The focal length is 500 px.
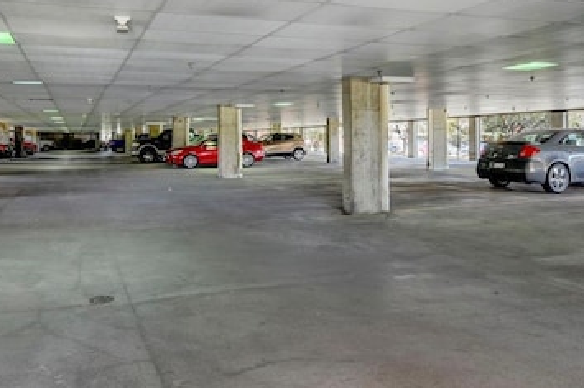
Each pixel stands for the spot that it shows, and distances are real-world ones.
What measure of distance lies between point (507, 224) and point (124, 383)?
7.17 m

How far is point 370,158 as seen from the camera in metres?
10.2

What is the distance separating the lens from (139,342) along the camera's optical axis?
3.52 meters

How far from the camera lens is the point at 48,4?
4.95 metres

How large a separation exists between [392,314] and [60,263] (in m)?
3.67

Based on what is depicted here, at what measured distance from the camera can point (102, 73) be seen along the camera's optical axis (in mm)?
10176

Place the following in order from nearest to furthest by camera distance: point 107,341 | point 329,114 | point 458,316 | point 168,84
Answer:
1. point 107,341
2. point 458,316
3. point 168,84
4. point 329,114

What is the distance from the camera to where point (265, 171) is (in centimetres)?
2042

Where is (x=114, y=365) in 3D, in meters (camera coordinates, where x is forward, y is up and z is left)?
(3.17, -1.05, 1.11)

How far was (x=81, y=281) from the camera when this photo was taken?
494cm

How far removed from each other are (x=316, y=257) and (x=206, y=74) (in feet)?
19.7

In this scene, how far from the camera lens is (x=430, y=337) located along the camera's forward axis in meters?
3.77

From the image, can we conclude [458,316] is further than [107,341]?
Yes

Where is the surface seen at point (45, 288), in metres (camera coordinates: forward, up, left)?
(4.70, -0.88, 2.33)

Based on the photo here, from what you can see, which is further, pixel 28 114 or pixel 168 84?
pixel 28 114

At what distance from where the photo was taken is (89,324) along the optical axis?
3829 mm

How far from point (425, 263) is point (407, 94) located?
38.1 ft

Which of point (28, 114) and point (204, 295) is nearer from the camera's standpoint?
point (204, 295)

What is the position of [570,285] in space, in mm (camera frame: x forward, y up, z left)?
(5210, -842, -2647)

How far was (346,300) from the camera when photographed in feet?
15.0

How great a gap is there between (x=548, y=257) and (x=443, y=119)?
1703cm

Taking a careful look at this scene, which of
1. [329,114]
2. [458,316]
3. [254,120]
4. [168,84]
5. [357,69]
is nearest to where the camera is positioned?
[458,316]

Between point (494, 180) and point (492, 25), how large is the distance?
8.13 m
